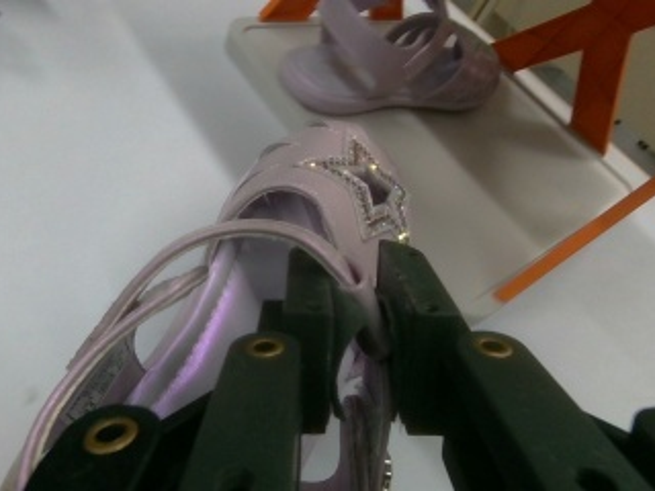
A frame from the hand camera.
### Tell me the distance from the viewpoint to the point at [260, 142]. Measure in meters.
0.249 meters

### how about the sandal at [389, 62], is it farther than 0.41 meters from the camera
no

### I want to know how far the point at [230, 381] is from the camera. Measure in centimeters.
6.3 centimeters

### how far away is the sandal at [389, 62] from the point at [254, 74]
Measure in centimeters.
8.3 centimeters

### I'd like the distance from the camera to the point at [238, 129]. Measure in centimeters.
24.7 centimeters

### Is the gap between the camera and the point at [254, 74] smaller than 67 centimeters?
yes

